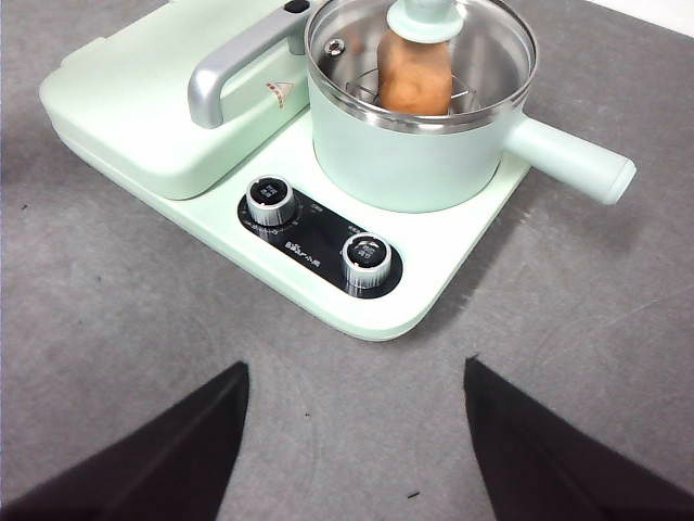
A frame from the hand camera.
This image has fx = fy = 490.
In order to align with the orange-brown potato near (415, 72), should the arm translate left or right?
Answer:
right
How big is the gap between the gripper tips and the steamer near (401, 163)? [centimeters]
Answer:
22.3 cm
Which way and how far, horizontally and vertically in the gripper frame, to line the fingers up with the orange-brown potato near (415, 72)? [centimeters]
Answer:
right: 4.0 cm, up: 7.0 cm
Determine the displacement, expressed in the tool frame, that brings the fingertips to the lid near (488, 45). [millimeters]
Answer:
right: 97 mm, up: 88 mm, forward: 290 mm
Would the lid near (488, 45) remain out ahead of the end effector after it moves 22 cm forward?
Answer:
yes
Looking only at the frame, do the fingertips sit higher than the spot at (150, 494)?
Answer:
yes
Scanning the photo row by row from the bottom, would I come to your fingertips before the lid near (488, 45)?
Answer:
yes
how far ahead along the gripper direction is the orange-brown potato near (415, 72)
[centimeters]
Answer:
24.9 cm
